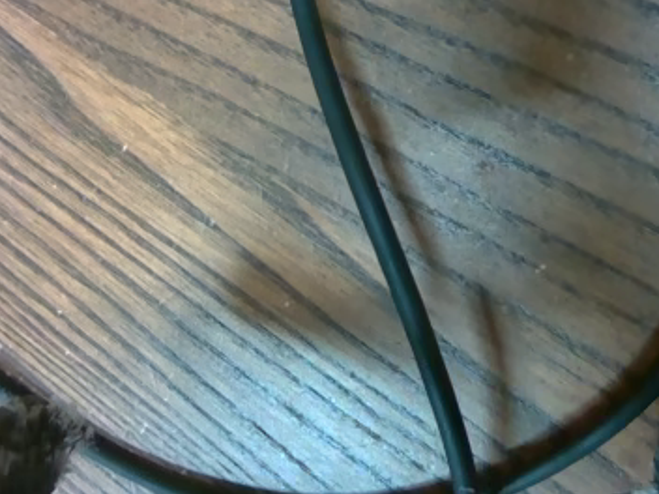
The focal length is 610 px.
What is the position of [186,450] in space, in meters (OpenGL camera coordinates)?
(-0.030, -0.043, -0.135)

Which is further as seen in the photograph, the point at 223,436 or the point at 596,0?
the point at 223,436

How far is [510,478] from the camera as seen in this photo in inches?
4.28

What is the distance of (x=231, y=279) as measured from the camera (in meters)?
0.122

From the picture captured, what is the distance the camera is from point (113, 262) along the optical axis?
131 millimetres

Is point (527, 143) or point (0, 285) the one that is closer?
point (527, 143)

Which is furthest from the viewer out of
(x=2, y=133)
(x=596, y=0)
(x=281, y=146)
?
(x=2, y=133)

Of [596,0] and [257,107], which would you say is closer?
[596,0]

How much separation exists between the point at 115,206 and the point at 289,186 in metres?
0.040

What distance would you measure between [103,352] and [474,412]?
8.1cm

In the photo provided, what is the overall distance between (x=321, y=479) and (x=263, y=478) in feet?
0.043

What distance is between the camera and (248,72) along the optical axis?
0.111 meters

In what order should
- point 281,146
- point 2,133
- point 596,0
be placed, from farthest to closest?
point 2,133 > point 281,146 > point 596,0

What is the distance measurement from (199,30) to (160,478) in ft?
0.313

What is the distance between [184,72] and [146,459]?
0.085m

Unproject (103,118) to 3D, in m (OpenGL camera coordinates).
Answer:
(-0.045, 0.026, -0.124)

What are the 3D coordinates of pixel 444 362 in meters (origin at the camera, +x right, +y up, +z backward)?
(0.021, -0.021, -0.109)

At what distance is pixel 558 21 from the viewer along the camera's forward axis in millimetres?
90

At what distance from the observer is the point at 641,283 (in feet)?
0.309

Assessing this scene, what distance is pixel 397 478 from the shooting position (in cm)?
11.8

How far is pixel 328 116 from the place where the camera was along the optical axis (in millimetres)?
104

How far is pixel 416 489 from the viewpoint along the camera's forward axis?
11.7cm

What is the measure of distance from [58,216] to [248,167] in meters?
0.048
